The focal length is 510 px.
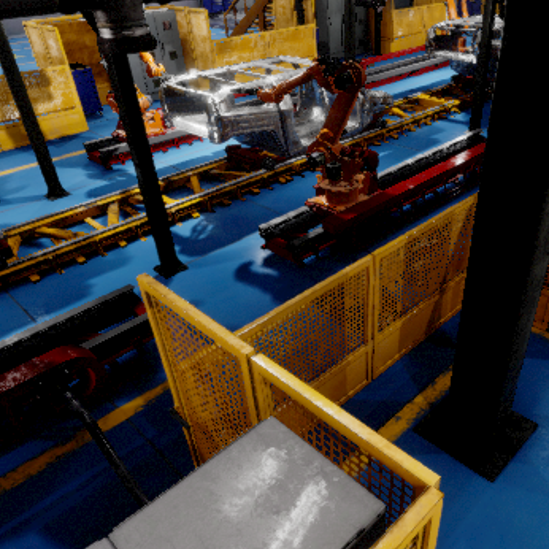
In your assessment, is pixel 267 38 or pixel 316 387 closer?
pixel 316 387

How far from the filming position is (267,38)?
52.6 feet

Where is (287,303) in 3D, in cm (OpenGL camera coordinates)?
(12, -24, -388)

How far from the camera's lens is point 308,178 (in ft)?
32.6

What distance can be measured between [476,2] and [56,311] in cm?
2460

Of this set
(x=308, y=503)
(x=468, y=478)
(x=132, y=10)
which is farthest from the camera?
(x=132, y=10)

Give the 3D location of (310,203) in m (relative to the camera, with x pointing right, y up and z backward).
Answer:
(0.60, 1.06, -7.91)

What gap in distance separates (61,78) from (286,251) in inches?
342

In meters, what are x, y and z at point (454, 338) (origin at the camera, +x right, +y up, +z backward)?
(2.08, -0.74, -5.55)

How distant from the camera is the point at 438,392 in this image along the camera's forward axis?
16.0ft

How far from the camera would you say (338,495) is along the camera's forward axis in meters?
1.67

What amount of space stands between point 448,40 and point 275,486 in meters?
15.3

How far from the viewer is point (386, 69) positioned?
53.7 ft

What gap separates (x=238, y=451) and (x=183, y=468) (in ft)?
9.49

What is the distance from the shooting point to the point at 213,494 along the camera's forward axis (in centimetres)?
175

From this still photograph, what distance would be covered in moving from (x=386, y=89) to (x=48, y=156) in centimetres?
991

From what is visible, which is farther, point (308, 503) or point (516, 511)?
point (516, 511)

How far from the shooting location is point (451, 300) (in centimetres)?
577

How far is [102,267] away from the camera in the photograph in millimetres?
7703

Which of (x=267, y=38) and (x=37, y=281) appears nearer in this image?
(x=37, y=281)

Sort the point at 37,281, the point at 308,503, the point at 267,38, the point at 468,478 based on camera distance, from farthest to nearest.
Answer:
1. the point at 267,38
2. the point at 37,281
3. the point at 468,478
4. the point at 308,503

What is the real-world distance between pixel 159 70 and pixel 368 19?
13.2 metres

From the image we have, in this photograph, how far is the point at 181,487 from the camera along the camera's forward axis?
5.86ft
